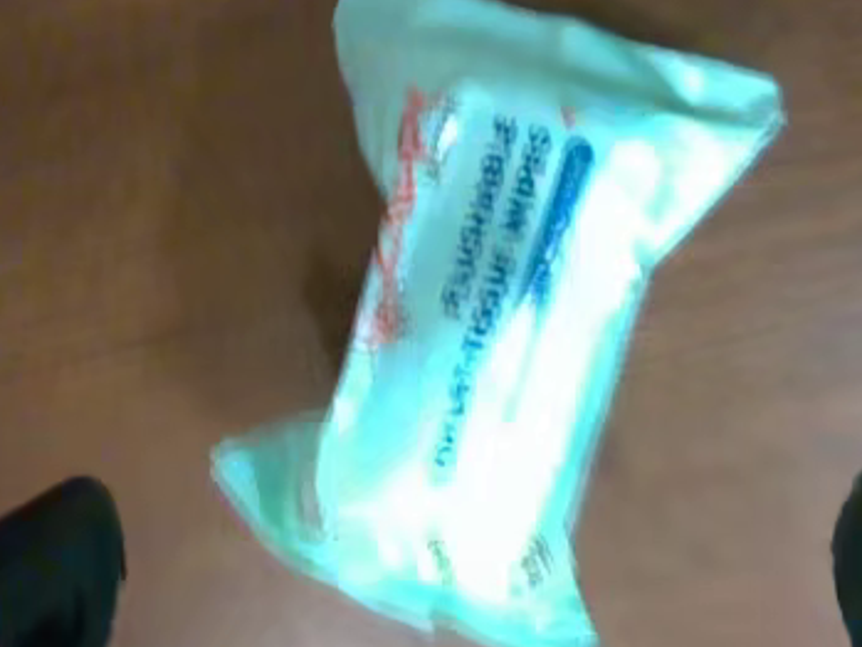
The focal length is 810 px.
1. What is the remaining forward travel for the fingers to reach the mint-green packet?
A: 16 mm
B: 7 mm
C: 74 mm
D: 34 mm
D
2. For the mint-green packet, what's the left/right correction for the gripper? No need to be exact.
Left: 12 mm
